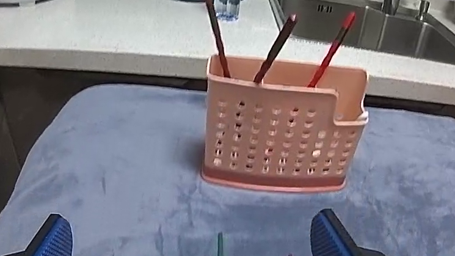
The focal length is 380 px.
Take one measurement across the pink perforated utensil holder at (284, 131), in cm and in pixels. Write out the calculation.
Actual size ≈ 15.3 cm
Edges: (281, 190), (290, 61)
Apparent size = sqrt((290 - 281)^2 + (190 - 61)^2) = 129 px
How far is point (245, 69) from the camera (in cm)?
42.7
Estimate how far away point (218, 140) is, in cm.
42.1
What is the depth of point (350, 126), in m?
0.38
